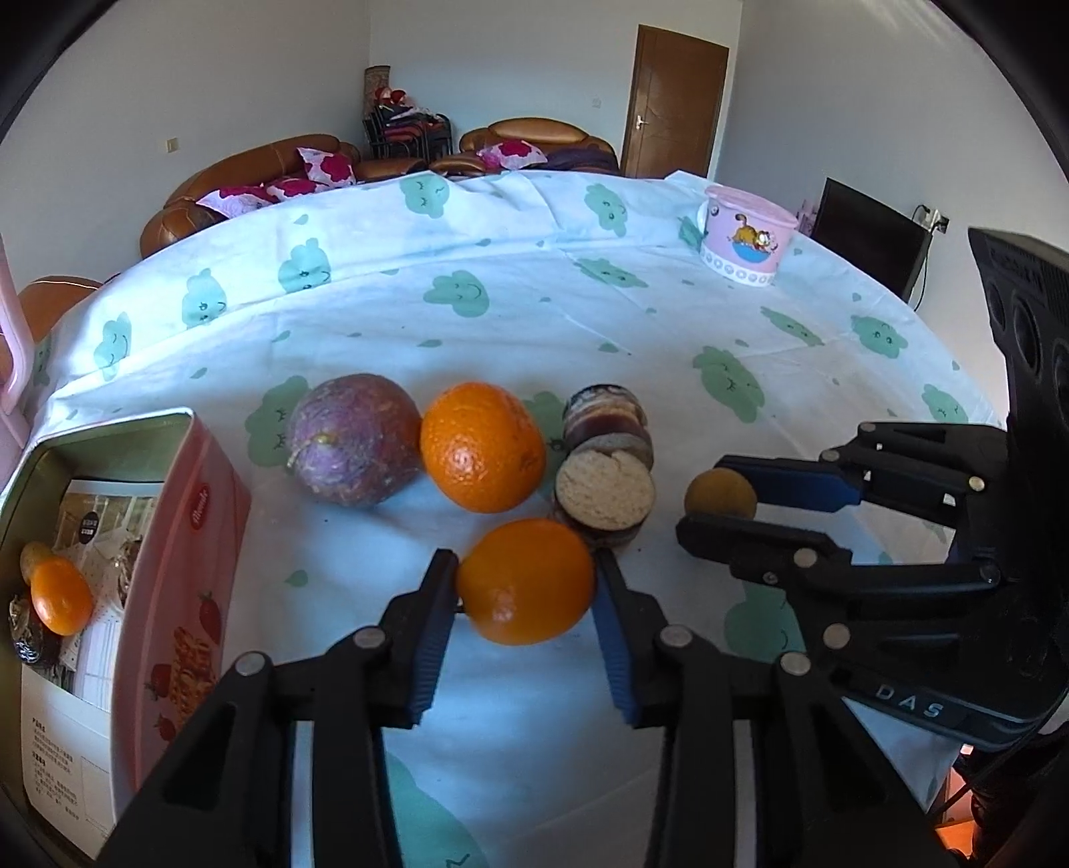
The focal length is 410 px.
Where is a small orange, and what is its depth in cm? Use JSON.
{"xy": [526, 579], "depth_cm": 10.0}
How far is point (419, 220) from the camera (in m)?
0.296
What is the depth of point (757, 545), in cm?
11.0
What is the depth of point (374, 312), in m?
0.245
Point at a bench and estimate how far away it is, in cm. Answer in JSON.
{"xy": [535, 314], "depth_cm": 25.1}
